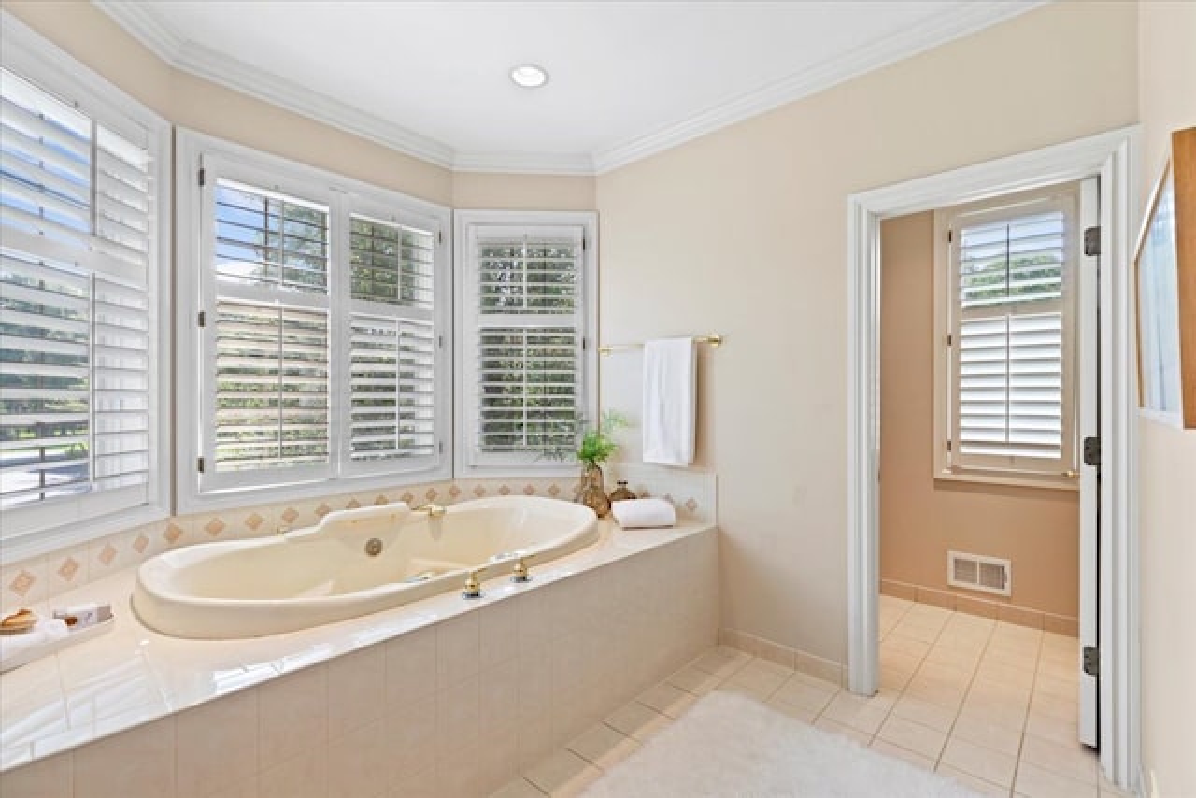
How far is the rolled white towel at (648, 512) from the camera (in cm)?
269.5
